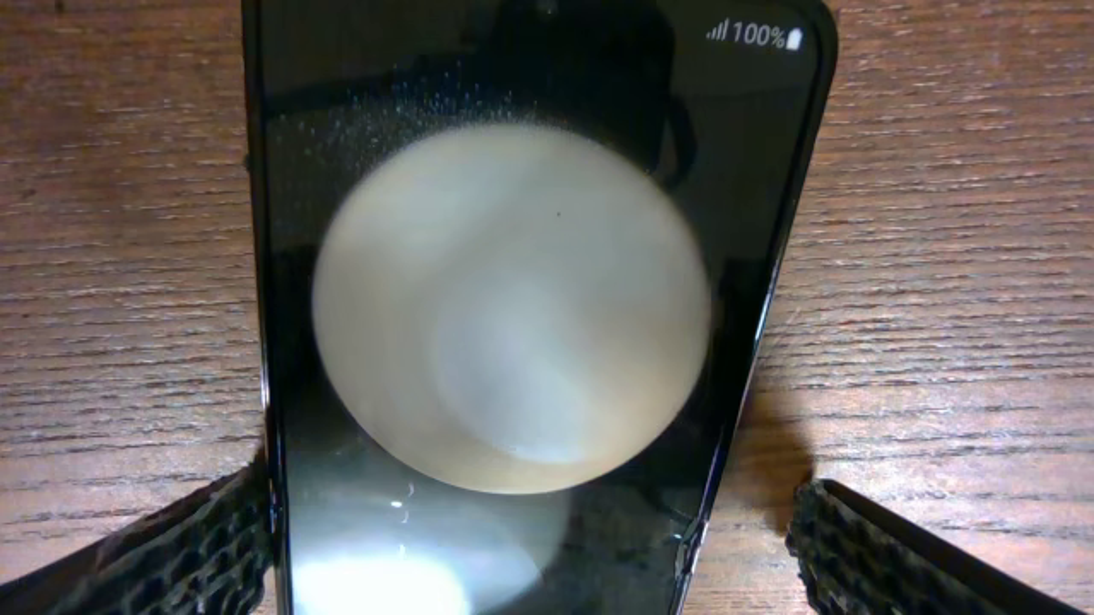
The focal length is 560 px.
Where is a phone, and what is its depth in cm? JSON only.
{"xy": [686, 79], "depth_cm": 7.4}
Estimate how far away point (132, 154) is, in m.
0.078
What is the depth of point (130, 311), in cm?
8.6
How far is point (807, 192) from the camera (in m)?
0.081
